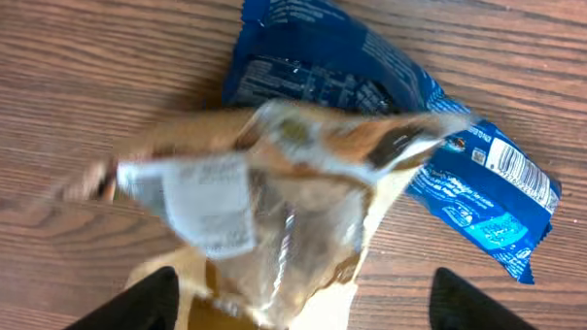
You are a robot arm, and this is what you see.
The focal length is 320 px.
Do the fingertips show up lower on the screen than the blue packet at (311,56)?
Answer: Yes.
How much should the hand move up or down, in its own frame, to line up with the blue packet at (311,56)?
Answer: 2.4 in up.
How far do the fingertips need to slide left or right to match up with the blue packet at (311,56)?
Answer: 0.2 in right.
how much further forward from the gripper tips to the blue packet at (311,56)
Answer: 2.2 in.
